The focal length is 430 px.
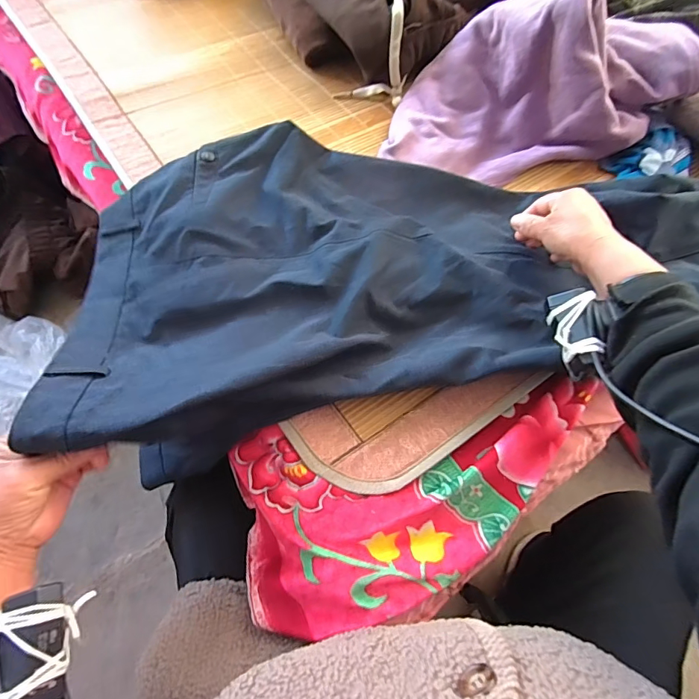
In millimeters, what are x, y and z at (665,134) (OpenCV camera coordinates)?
(422, -287, 572)

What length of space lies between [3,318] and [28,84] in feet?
1.847

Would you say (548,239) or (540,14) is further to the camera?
(540,14)

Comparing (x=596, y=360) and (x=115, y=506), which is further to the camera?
(x=115, y=506)

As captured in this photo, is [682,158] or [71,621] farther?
[682,158]

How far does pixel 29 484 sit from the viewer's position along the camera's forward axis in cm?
32.3

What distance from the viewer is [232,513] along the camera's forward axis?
17.98 inches

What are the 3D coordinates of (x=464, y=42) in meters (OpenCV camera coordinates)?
(0.154, -0.412, 0.570)

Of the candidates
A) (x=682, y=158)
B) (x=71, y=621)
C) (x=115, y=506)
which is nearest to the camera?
(x=71, y=621)

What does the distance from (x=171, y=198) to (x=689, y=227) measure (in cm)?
59.7

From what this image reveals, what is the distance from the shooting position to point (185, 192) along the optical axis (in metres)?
0.472

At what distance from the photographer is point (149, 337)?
0.416m

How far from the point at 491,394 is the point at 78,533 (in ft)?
2.708

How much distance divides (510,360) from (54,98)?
72.2cm

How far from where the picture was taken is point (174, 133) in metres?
0.585

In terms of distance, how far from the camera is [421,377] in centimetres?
40.0

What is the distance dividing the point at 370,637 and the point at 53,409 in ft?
0.932

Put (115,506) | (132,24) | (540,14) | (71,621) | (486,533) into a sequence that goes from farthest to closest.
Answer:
(115,506), (132,24), (540,14), (486,533), (71,621)

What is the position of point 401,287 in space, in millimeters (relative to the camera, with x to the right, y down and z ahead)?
(54, -64, 446)

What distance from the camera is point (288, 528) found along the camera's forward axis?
0.378m

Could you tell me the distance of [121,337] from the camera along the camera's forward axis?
414 mm

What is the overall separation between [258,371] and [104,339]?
0.543ft

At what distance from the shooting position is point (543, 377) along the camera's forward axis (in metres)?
0.441
